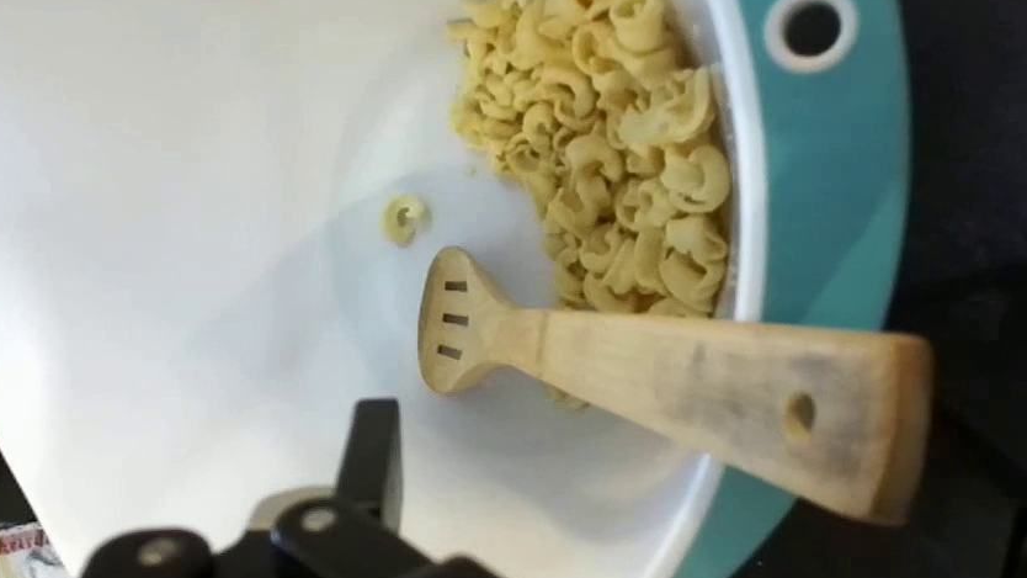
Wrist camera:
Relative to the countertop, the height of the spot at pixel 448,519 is 5.8 cm.
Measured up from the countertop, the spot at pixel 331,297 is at 2.9 cm.
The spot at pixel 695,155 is 7.1 cm above the countertop.
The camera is 32.4 cm above the countertop.
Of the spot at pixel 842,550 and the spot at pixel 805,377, the spot at pixel 842,550 is lower.
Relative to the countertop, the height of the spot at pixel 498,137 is 1.7 cm.
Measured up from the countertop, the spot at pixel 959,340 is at 0.0 cm.
